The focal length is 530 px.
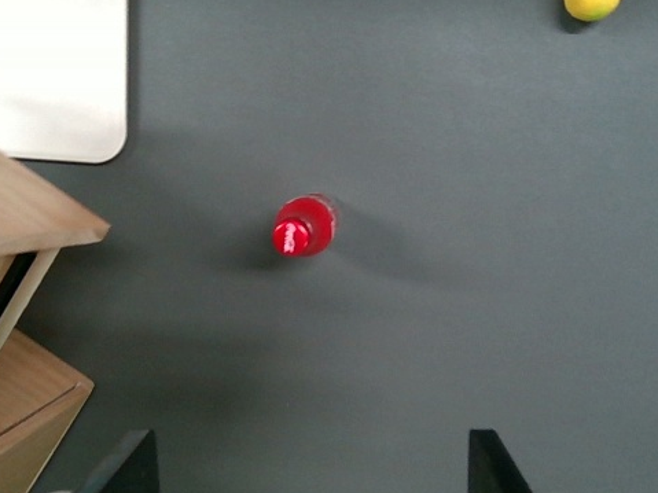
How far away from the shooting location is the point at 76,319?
0.615 meters

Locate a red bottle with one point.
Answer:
(302, 228)

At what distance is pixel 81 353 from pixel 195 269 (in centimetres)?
17.4

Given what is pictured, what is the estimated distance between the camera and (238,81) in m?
0.563

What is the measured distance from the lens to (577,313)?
566mm

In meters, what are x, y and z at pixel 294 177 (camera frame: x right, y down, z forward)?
(-0.037, -0.074, 0.572)

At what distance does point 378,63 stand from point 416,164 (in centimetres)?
11.0

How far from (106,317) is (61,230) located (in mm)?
279

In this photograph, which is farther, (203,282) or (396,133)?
(203,282)

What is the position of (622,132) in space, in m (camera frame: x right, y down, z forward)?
(0.302, -0.117, 0.537)

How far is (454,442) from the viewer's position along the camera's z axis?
59.7cm

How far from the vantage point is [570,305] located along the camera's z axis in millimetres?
566

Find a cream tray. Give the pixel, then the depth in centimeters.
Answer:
(17,37), 57.5 centimeters

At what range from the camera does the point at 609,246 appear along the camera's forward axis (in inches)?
21.80

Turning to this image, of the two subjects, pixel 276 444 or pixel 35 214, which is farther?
pixel 276 444

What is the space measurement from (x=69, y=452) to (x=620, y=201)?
69.4 cm

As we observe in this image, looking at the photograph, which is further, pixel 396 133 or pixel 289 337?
pixel 289 337

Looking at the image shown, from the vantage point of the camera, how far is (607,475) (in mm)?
588

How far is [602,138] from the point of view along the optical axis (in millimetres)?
540
